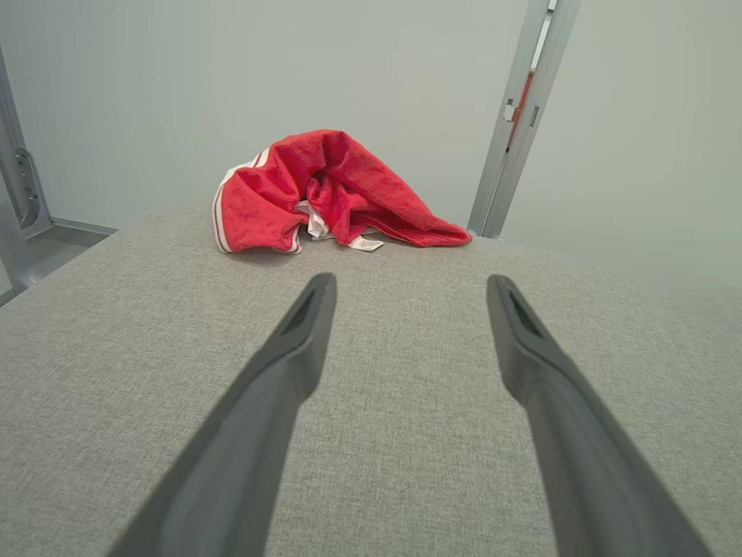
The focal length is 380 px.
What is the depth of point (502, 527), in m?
0.184
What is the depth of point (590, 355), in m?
0.294
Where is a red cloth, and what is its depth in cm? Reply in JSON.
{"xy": [315, 167], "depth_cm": 36.7}
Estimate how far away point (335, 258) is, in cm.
35.8
